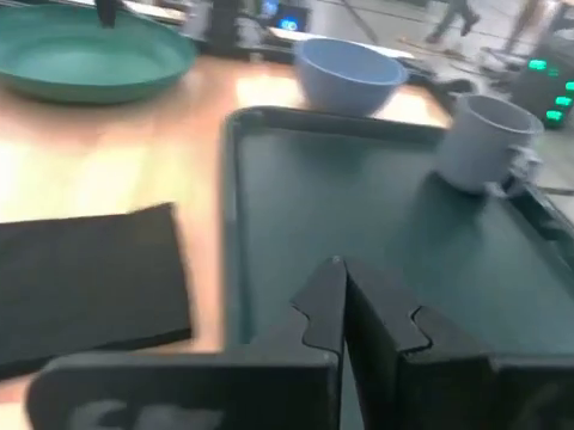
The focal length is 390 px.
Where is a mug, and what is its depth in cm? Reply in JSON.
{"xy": [484, 145], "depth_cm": 40.5}
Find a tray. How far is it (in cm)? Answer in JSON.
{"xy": [402, 251], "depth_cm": 34.6}
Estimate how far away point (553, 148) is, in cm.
267.2
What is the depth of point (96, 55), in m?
0.53
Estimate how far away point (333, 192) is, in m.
0.39
